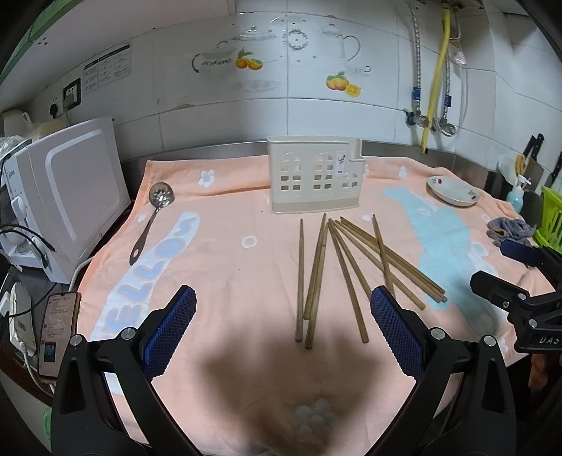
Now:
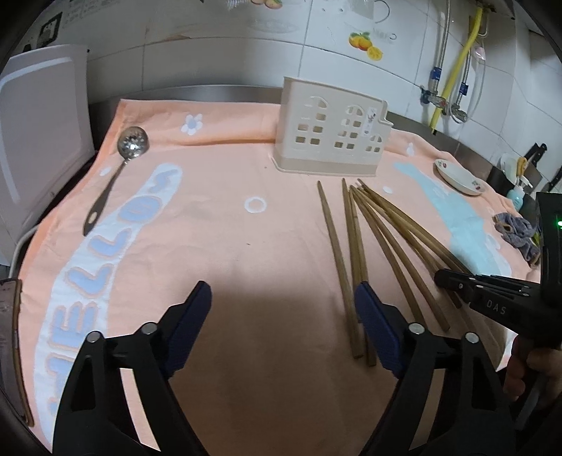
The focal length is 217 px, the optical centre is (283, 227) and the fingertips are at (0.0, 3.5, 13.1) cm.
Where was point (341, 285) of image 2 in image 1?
[298, 297]
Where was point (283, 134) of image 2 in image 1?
[271, 184]
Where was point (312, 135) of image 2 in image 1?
[293, 183]
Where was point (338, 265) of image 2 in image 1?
[299, 283]
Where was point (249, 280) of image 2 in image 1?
[236, 292]
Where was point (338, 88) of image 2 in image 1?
[306, 142]
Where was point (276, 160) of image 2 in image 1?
[271, 204]
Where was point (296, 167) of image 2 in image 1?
[285, 209]
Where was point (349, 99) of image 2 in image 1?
[318, 148]
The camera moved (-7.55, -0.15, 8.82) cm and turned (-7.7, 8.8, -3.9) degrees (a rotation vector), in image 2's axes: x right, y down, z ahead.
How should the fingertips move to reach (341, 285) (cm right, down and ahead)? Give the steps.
Same point in image 1: (298, 297)
Lens distortion: small
Corrected for the turn = (298, 297) rotated by (7.7, -8.8, 3.9) degrees = (261, 266)
Shift in x = 261 − 341 = -80 px
Pixels from centre = 261 − 283 = -22 px
Depth = (focal length × move right − pixels from centre × move ahead) ÷ shift = (217 × (-7.55) − (-22) × 8.82) ÷ (-80) = (-1638.35 − (-194.04)) ÷ (-80) = -1444.31 ÷ (-80) = 18.1 cm
Right of the camera ≈ 5.1 cm
Down from the camera ≈ 5.1 cm
From the fingertips = (right, down, depth) − fingertips = (5.1, 5.1, 18.1) − (0.0, 3.5, 13.1) = (5.1, 1.6, 5.0) cm
If I closed now, would that point be between the fingertips? no
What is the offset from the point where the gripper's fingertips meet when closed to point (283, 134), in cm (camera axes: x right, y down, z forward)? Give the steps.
Same point in image 1: (271, 184)
Lens distortion: small
Corrected for the turn = (271, 184) rotated by (7.7, -8.8, 3.9) degrees = (240, 149)
Shift in x = 240 − 283 = -43 px
Pixels from centre = 240 − 283 = -43 px
Depth = (focal length × move right − pixels from centre × move ahead) ÷ shift = (217 × (-7.55) − (-43) × 8.82) ÷ (-43) = (-1638.35 − (-379.26)) ÷ (-43) = -1259.09 ÷ (-43) = 29.3 cm
Right of the camera ≈ 0.0 cm
Down from the camera ≈ -13.4 cm
From the fingertips = (right, down, depth) − fingertips = (0.0, -13.4, 29.3) − (0.0, 3.5, 13.1) = (0.0, -16.9, 16.2) cm
If I closed now, would that point be between the fingertips? no
